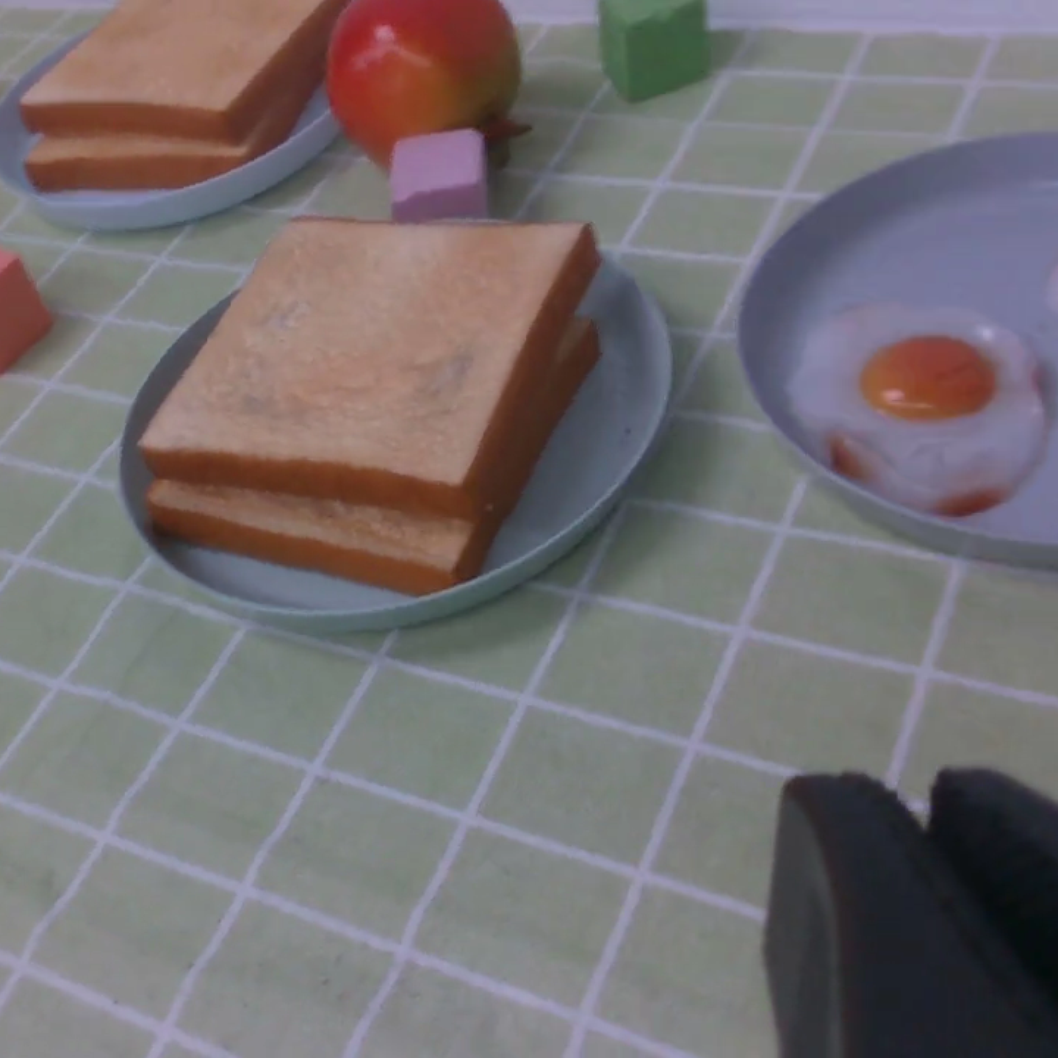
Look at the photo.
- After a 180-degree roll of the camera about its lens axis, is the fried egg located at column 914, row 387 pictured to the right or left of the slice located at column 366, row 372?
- Left
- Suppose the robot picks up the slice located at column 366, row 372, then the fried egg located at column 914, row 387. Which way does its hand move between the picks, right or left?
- Right
